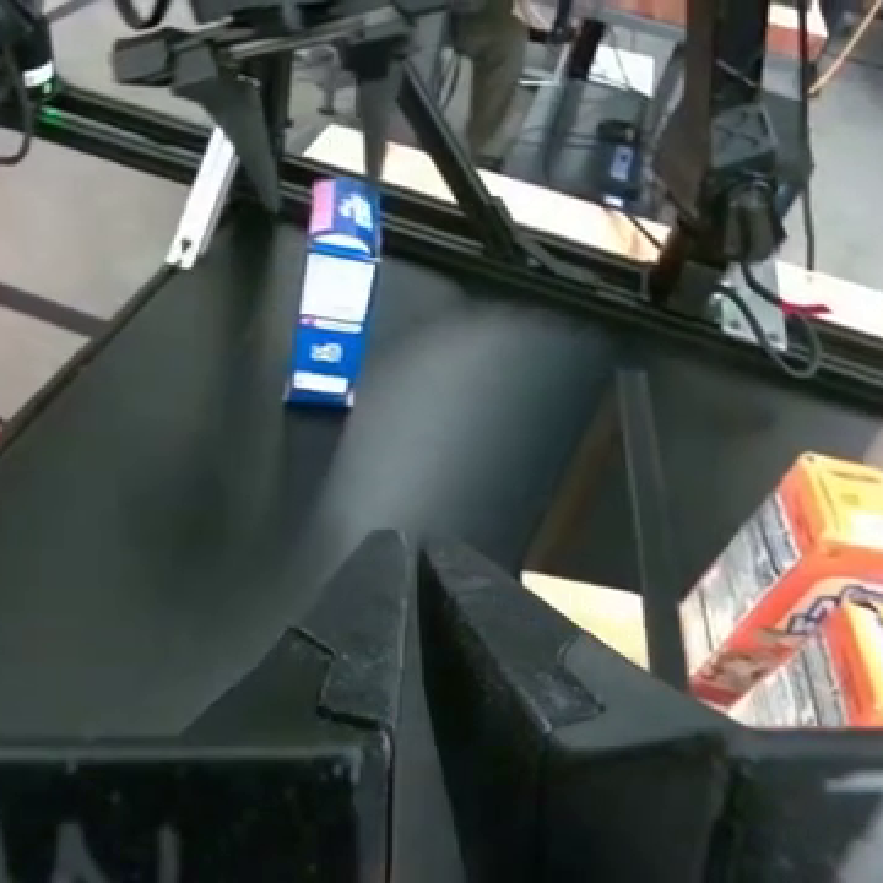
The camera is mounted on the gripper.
1. Let's figure out how wide the blue cereal box @ 347,224 is. [inches]
about 1.6 inches
2. What's your best estimate of how long the blue cereal box @ 347,224 is in inches?
about 5.5 inches
3. How far into the scene is the blue cereal box @ 347,224, counting from the camera in inches?
about 17.9 inches
